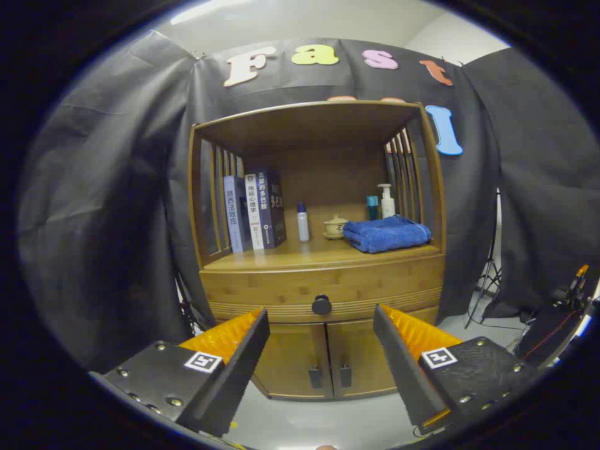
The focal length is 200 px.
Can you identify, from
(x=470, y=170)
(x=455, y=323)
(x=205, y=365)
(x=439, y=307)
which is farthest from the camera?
(x=455, y=323)

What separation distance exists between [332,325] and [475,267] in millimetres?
974

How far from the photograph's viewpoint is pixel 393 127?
1.615 ft

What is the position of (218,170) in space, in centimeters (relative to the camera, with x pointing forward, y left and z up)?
(55.9, 24.6, 18.7)

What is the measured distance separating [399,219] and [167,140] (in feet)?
3.177

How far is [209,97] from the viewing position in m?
0.738

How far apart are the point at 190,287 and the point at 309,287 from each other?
649 millimetres

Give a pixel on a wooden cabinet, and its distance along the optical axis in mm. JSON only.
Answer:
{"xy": [317, 187], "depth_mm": 732}

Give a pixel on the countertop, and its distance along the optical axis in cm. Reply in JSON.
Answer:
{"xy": [292, 255], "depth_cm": 48.6}

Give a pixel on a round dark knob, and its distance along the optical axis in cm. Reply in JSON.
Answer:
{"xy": [321, 305], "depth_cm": 34.8}

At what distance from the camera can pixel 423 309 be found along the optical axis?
36.9 centimetres

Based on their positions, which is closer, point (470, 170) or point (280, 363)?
point (280, 363)

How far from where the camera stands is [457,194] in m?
0.709

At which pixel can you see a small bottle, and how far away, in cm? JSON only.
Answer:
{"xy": [304, 224], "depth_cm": 65.0}

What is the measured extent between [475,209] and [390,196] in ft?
1.726

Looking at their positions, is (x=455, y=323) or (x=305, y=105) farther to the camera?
(x=455, y=323)

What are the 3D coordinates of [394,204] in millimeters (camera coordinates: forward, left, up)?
(621, -309, 80)

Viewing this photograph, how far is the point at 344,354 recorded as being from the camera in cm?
40.0

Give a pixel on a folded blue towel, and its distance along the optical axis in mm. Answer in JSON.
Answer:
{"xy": [386, 234], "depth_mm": 408}

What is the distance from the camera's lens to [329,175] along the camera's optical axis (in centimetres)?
72.4

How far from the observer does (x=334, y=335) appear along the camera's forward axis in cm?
39.3

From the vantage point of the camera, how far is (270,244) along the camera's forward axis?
60.3 cm

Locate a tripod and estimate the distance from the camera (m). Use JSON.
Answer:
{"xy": [489, 275], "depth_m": 0.858}
